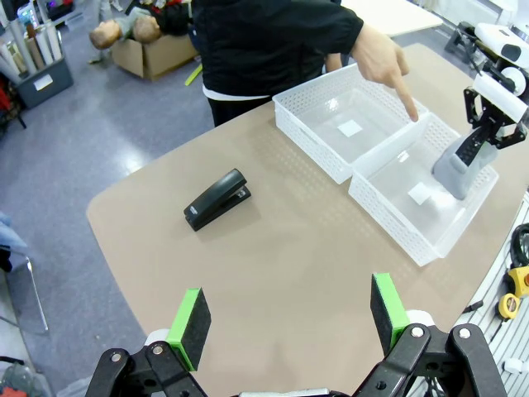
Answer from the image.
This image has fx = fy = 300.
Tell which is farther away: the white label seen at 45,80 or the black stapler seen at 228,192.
The white label
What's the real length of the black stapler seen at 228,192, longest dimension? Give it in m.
Approximately 0.115 m
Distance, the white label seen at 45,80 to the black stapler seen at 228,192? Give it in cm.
Approximately 254.0 cm
